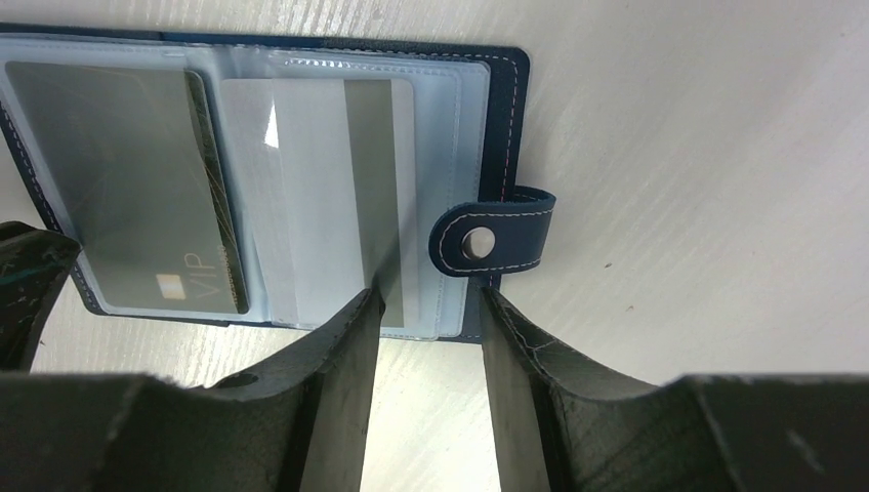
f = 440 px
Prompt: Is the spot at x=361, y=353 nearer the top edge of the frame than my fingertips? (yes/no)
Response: No.

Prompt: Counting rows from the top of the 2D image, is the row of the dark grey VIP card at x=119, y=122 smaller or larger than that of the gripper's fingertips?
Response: Smaller.

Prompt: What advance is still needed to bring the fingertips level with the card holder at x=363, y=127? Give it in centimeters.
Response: 2.9

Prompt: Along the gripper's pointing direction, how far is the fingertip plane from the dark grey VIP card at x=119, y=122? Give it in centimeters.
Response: 3.2

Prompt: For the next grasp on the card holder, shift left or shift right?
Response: left

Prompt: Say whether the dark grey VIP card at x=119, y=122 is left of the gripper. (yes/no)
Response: Yes.

